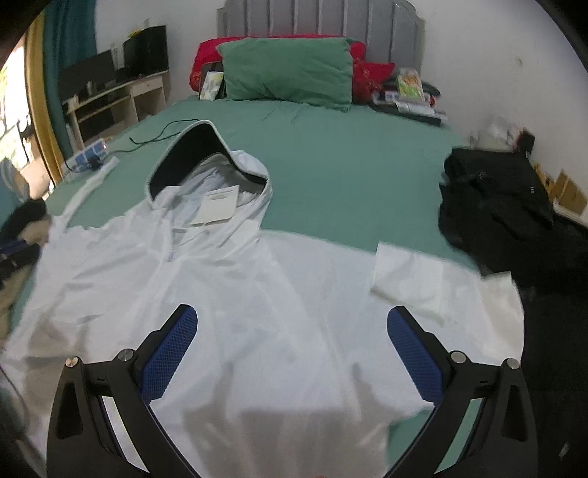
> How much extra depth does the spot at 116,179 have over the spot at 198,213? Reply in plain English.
The spot at 116,179 is 0.103 meters farther back.
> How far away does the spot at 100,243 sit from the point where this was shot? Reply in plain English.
Roughly 0.268 meters.
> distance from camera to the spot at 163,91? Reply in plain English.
Around 1.338 meters.
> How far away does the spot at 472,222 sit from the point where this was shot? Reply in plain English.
Its depth is about 0.275 meters.
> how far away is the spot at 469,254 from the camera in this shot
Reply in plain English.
I'd say 0.277 meters.
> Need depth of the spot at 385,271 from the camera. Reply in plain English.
0.249 meters.
